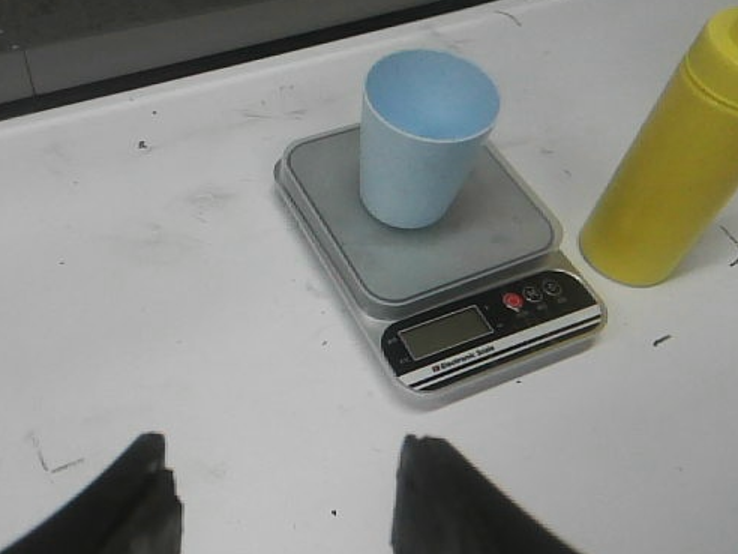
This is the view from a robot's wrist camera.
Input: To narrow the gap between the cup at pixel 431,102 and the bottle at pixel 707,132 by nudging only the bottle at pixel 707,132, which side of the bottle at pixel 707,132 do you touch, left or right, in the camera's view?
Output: right
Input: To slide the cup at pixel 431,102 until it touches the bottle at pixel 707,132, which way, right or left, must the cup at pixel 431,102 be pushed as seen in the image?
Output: right
